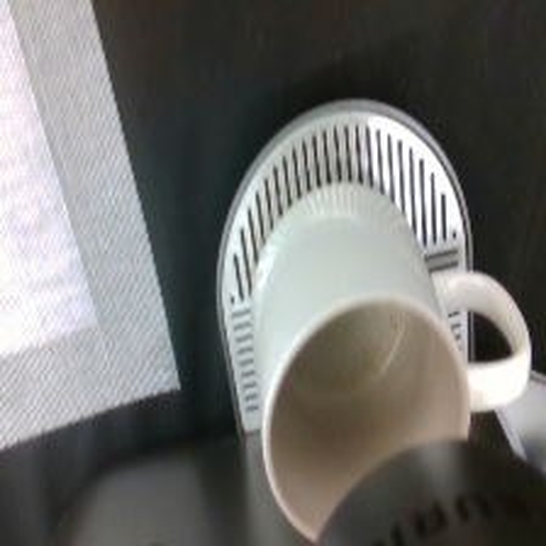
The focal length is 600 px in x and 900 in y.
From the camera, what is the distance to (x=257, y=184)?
328 millimetres

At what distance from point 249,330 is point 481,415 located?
138mm

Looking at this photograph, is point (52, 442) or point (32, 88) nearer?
point (32, 88)

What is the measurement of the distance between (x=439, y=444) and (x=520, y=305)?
24.4cm

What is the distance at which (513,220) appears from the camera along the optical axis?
0.370 metres

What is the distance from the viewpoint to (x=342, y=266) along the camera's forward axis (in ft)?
0.907

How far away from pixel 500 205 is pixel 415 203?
65 millimetres

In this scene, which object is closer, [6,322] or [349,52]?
[349,52]

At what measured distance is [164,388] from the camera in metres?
0.389

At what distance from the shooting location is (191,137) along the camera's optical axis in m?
0.343

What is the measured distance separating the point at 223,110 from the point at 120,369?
132mm

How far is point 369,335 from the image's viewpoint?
1.163 feet

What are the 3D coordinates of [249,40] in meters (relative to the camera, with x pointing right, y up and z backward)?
(-0.018, 0.085, -0.329)

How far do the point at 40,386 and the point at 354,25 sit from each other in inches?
9.63

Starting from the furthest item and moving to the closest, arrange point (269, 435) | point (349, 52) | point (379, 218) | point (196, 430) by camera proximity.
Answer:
point (196, 430), point (349, 52), point (379, 218), point (269, 435)

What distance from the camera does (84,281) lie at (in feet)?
1.200

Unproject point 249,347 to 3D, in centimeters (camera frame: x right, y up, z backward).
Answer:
(-1.9, -2.9, -35.9)

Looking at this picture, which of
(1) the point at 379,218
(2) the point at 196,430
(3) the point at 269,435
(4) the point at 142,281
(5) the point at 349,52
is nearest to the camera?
(3) the point at 269,435

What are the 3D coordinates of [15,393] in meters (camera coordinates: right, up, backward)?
(-0.169, -0.051, -0.385)

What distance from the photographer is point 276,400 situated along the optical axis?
0.872ft

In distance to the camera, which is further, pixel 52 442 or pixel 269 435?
pixel 52 442

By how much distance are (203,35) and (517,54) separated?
0.580 ft

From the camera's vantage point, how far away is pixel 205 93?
1.102 feet
